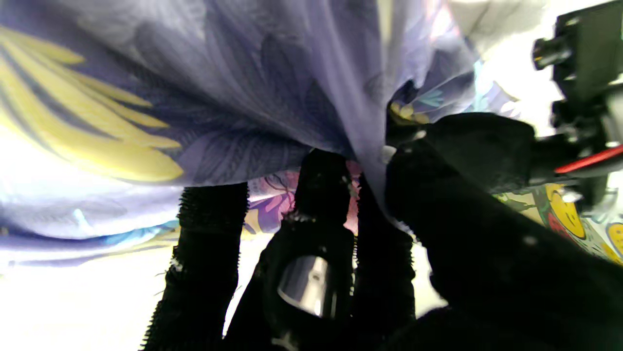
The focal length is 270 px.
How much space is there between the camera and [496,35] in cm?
22.3

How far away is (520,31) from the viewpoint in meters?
0.225

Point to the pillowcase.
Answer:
(234, 92)

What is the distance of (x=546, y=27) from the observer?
0.739 ft

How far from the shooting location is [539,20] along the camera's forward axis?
0.708 ft
